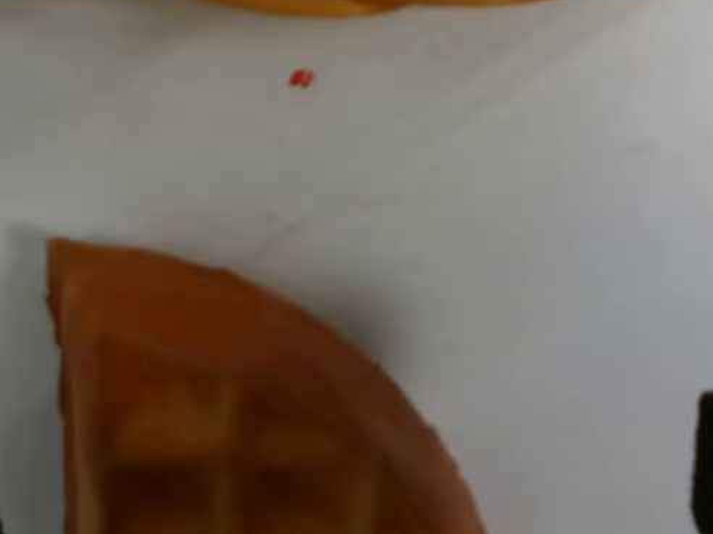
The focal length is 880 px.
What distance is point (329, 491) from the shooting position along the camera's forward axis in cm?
14.3

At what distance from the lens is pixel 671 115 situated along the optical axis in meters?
0.15

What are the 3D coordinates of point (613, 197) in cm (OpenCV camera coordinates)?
(4.5, -1.2, 15.5)

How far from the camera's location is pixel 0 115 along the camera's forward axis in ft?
0.48

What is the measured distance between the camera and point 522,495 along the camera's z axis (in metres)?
0.16

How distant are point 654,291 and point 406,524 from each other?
0.06 metres

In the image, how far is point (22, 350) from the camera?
153 millimetres

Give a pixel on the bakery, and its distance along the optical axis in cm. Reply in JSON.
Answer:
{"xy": [248, 429], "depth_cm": 14.1}

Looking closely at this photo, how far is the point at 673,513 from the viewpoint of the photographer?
165 millimetres

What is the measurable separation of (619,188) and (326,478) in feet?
0.23

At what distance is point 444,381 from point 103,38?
8.4 centimetres

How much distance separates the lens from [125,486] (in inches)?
5.54

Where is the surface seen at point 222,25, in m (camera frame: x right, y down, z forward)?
(-0.023, -0.041, 0.149)

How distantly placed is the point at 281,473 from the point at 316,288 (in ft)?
0.11

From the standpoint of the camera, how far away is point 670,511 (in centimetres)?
16.4
